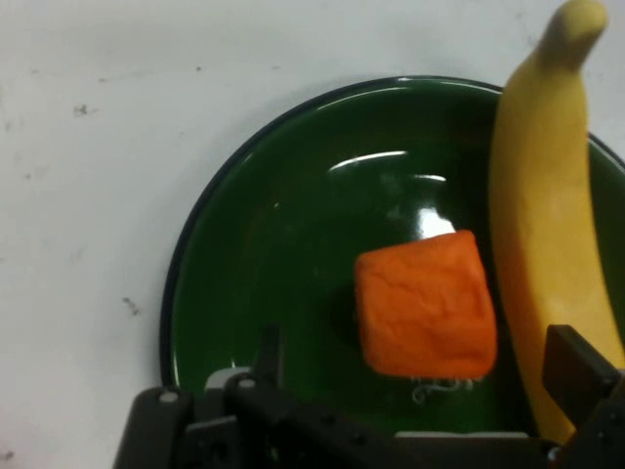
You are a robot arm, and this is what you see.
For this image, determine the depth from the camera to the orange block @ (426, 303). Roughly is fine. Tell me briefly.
9 inches or so.
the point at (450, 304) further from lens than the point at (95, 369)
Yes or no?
No.
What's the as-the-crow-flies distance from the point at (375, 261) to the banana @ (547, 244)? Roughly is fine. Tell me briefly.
About 3 inches.
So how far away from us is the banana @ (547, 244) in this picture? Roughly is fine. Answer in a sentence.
The banana @ (547, 244) sits about 9 inches away.
